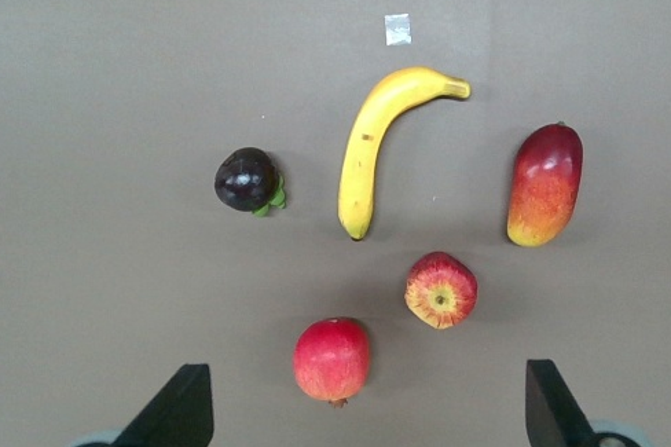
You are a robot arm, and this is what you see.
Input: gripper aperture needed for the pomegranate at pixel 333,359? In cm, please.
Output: about 7.5 centimetres
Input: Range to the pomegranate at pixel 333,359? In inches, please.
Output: about 19.9 inches
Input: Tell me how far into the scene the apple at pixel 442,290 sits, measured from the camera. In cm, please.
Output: about 49.4 centimetres
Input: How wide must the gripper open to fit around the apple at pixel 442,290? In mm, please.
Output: about 69 millimetres
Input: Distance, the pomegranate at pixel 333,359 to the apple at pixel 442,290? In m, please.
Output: about 0.123 metres
